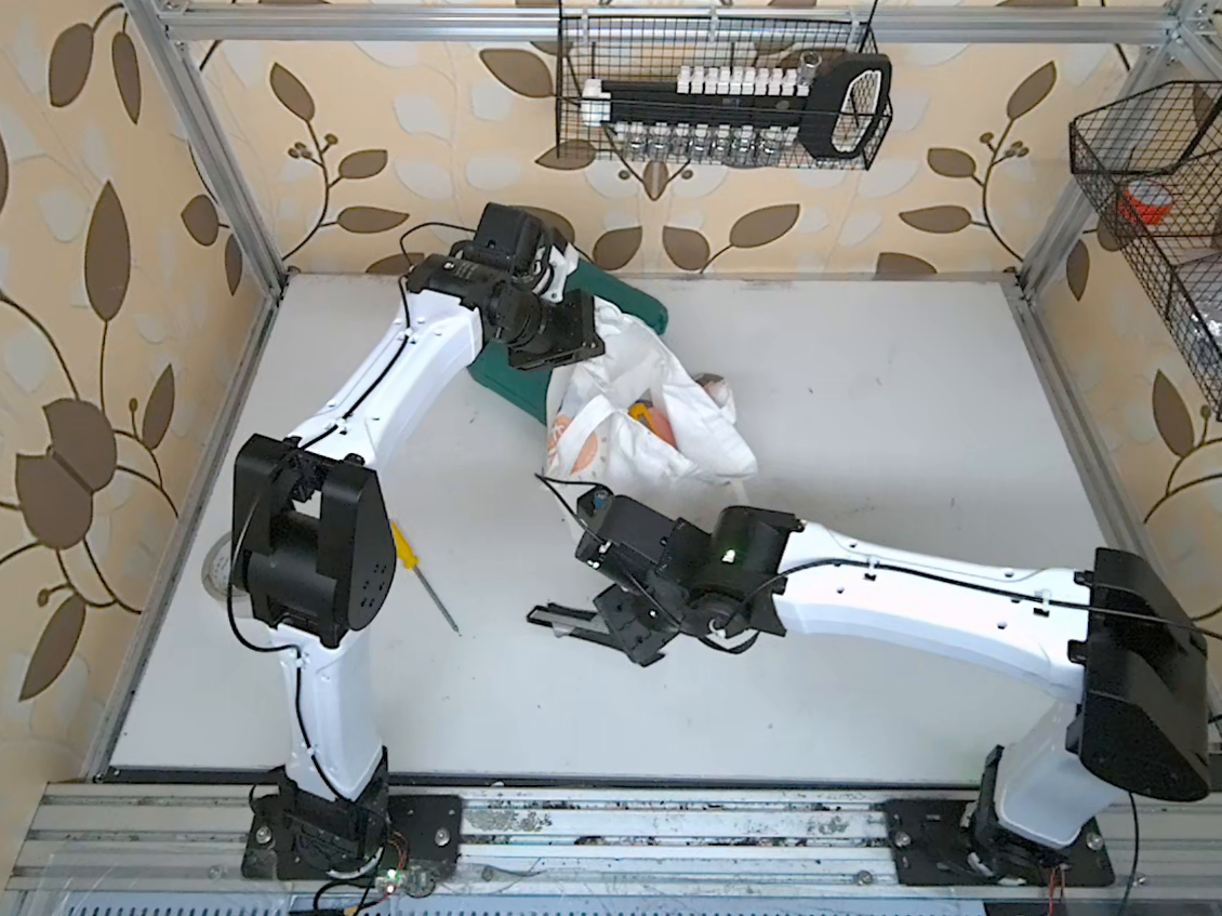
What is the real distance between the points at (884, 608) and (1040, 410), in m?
0.737
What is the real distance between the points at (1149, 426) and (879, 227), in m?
0.436
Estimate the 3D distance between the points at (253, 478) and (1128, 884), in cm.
83.7
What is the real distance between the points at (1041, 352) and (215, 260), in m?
1.197
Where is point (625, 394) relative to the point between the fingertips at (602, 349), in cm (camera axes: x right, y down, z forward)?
2.9, 5.5, 12.0
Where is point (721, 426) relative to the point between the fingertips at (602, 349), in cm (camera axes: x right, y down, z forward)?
13.8, 8.9, 2.4
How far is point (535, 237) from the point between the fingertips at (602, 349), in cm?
19.0
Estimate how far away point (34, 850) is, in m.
0.754
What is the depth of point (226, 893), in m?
0.726
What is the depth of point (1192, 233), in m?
0.848
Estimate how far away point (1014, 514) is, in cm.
98.3
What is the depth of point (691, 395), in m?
0.901
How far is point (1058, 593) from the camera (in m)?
0.458
